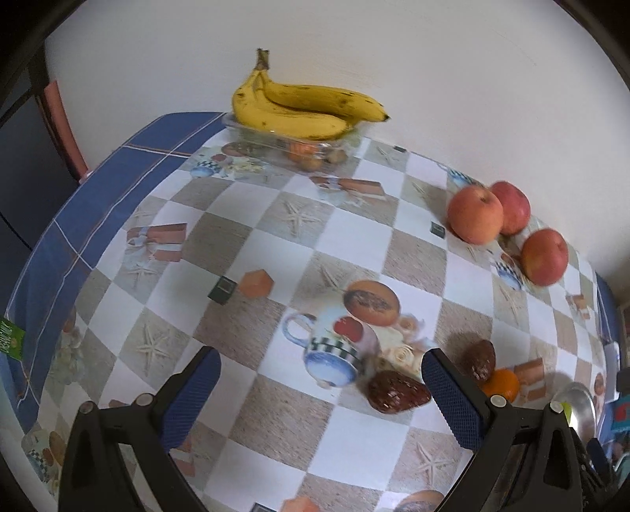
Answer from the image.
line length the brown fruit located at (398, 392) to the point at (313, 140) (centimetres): 25.9
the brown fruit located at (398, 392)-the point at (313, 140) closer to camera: brown fruit located at (398, 392)
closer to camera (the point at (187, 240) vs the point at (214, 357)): point at (214, 357)
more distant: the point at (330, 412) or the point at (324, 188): point at (324, 188)
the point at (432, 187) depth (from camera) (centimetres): 30.6
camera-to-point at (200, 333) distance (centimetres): 19.0
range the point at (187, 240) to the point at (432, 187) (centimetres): 32.6
